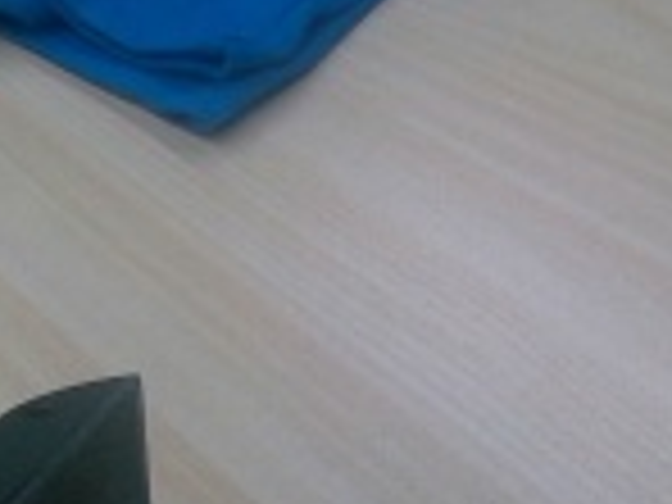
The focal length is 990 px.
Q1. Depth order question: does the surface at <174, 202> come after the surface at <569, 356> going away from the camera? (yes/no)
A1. yes

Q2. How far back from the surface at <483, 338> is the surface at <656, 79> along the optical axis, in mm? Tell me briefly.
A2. The range offset of the surface at <656, 79> beyond the surface at <483, 338> is 40 mm.

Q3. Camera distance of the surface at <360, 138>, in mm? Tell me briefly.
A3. The depth of the surface at <360, 138> is 205 mm.

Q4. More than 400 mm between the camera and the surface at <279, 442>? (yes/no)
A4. no

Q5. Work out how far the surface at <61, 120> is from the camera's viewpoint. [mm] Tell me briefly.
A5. The camera sees the surface at <61, 120> at a depth of 219 mm.

